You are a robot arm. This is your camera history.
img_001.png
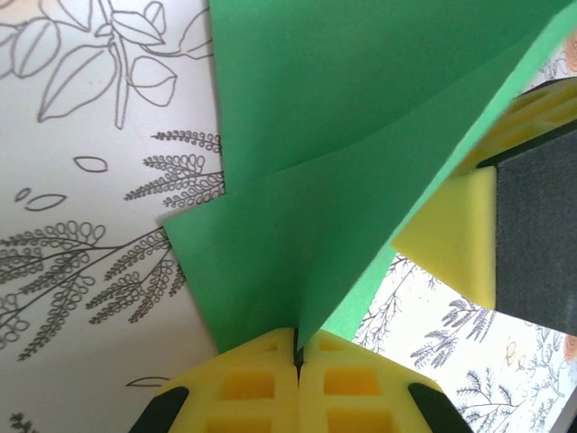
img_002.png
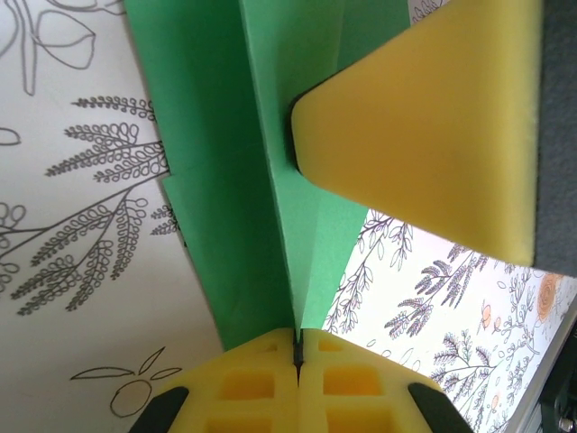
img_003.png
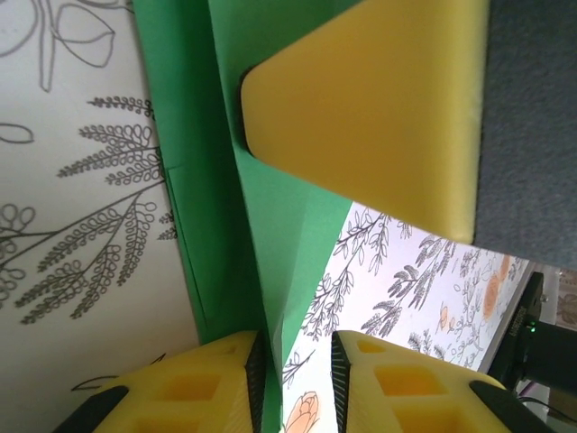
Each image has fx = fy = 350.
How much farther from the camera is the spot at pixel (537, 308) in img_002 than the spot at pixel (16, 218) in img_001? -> 7.5 in
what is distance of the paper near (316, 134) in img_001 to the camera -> 3.5 in
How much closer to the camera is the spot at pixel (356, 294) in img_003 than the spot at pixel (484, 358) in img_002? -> 2.6 in
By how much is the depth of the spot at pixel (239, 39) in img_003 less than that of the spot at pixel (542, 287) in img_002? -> 7.4 in
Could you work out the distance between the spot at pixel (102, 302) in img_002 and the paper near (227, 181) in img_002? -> 1.5 in
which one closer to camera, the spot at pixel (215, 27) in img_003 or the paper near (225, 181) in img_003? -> the spot at pixel (215, 27) in img_003
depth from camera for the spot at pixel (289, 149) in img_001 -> 3.5 in
